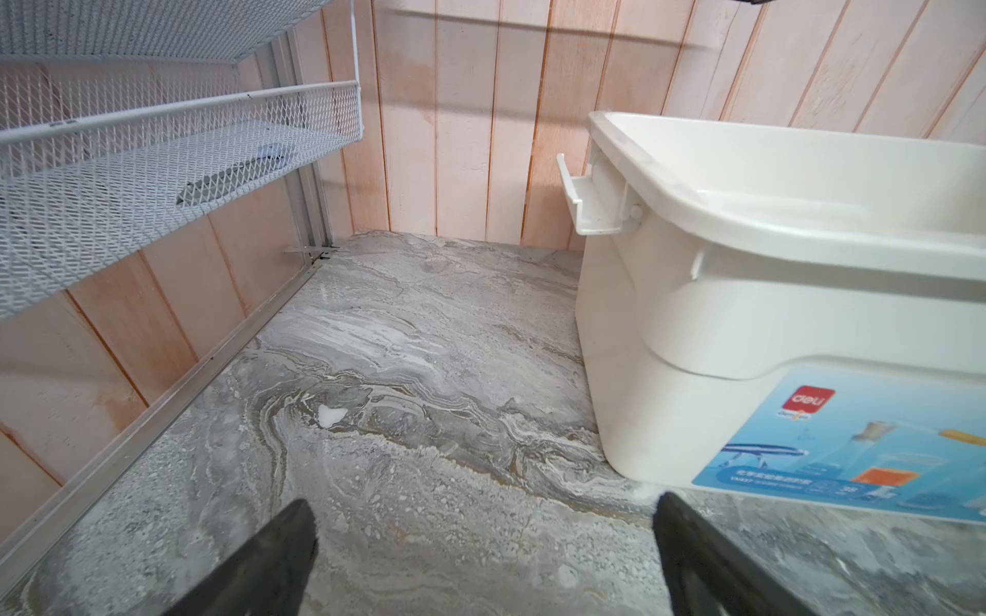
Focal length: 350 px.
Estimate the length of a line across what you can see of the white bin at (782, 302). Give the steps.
Actual size ≈ 26.7 cm
Edges: (758, 493), (791, 128)
Size in the image = √((791 − 758)² + (493 − 128)²) = 366 px
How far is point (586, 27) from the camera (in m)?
0.359
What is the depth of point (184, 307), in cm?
32.4
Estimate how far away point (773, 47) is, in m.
0.354
